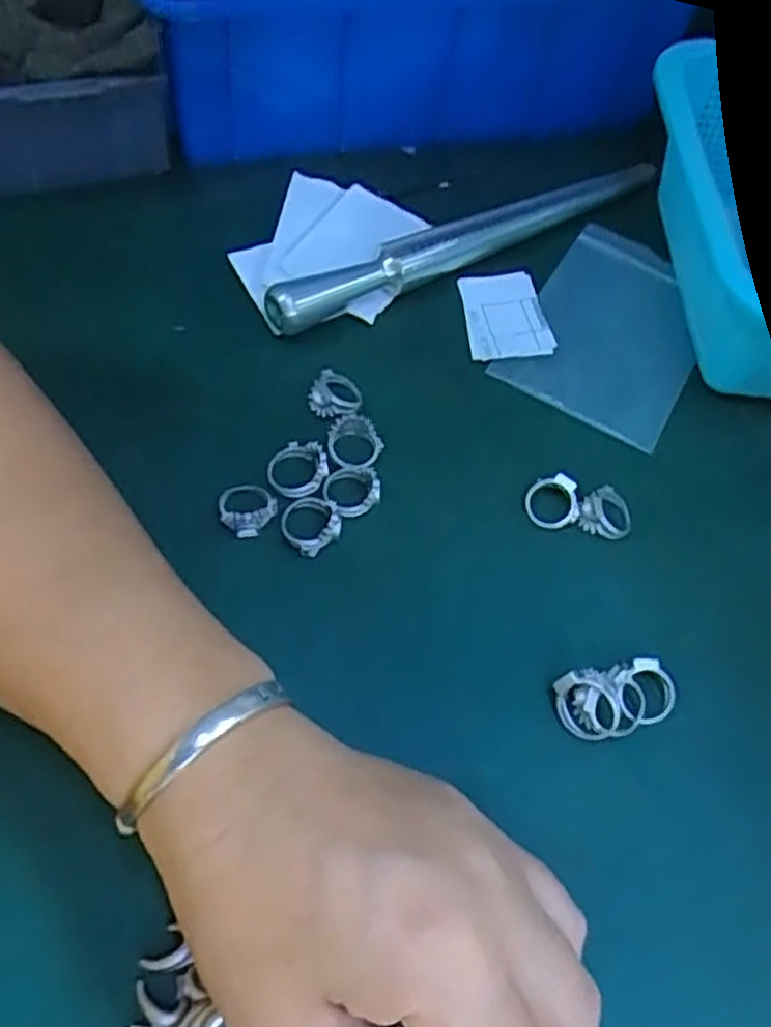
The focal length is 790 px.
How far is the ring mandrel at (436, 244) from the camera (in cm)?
38.2
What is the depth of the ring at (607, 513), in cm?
31.6
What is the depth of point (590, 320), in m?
0.37
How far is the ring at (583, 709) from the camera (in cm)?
26.9
